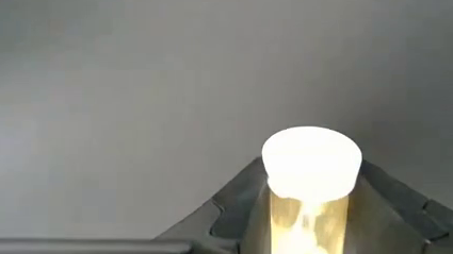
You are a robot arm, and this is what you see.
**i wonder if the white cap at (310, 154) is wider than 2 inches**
Nope.

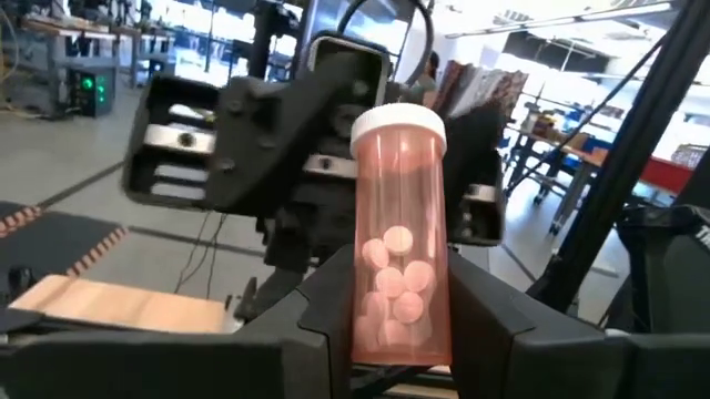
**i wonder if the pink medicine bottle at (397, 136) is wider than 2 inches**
Nope.

